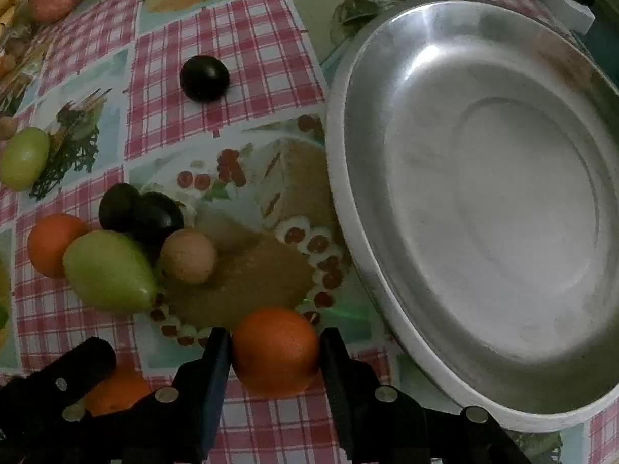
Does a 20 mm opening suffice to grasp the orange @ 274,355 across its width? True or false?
false
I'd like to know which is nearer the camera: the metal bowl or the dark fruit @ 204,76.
metal bowl
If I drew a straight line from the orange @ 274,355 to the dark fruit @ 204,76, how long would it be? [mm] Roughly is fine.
142
